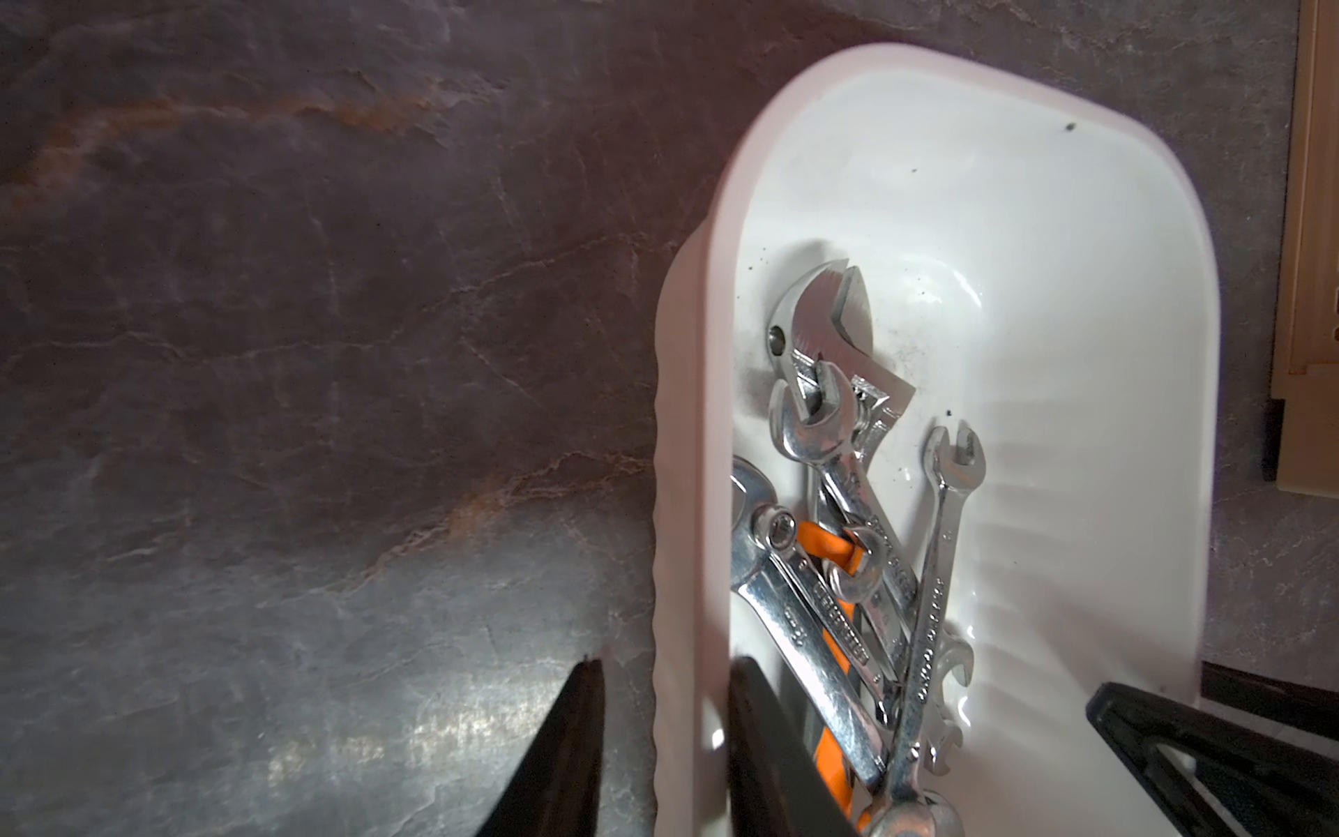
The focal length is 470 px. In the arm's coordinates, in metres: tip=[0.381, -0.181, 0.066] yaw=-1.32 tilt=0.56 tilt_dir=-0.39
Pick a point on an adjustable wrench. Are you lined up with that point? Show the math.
Adjustable wrench: at (826, 319)
Spot straight below the gripper: (663, 680)
Offset right in the picture ≈ 0.072 m
Offset up in the picture ≈ 0.078 m
Picture right, in the arm's axes = (cos(yaw), sin(yaw)) = (cos(-1.32), sin(-1.32)) = (0.248, -0.969)
Picture up, in the arm's axes = (-sin(yaw), cos(yaw)) = (0.969, 0.248)
Move = offset right × picture right + offset up × picture up = 0.072 × (0.248, -0.969) + 0.078 × (0.969, 0.248) = (0.093, -0.050) m
Goal = tip + move = (0.381, -0.181) + (0.093, -0.050) = (0.474, -0.231) m
Distance to move = √(0.093² + (-0.050)²) = 0.106 m
Lined up (within 0.02 m)? 0.106 ≥ 0.02, so no
